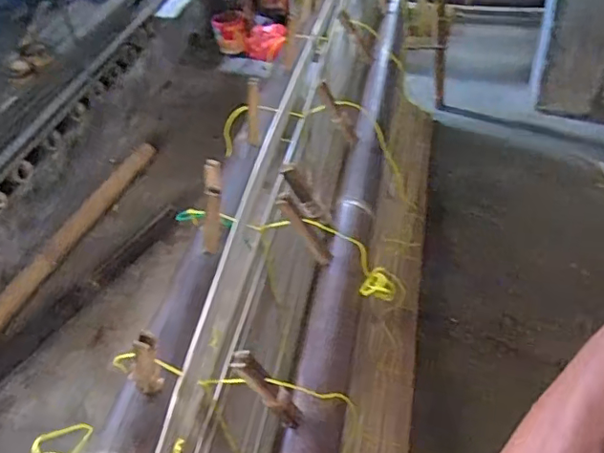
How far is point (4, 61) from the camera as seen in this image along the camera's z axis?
153.2 cm

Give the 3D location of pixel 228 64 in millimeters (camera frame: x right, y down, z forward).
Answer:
(-316, -701, 2359)

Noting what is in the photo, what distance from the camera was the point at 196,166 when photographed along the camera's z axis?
2.17 m

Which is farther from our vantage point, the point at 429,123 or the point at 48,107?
the point at 429,123

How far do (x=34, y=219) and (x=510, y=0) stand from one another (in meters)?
1.92

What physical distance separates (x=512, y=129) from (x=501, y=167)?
22.2cm

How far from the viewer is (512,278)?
155.2 centimetres

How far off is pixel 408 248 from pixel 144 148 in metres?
1.05

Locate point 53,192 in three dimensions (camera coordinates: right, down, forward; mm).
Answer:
(-788, -107, 1725)

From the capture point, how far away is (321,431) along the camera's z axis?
395mm

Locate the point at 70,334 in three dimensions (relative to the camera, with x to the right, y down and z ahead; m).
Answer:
(-0.637, 0.298, 1.499)

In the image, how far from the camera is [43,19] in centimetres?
155.8

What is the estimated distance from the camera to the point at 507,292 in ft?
4.98

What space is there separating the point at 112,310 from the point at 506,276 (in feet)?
3.70

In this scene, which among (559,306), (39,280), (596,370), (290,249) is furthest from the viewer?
(39,280)

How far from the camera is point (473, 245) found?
64.29 inches

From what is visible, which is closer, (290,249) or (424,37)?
(290,249)

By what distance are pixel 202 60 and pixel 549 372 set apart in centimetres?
175.1

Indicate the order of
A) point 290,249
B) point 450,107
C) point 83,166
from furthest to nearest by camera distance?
1. point 450,107
2. point 83,166
3. point 290,249

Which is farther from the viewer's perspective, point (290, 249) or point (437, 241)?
point (437, 241)

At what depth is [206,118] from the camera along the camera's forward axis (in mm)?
2235

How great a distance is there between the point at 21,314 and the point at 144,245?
1.265 feet

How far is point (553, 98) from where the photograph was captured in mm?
2043
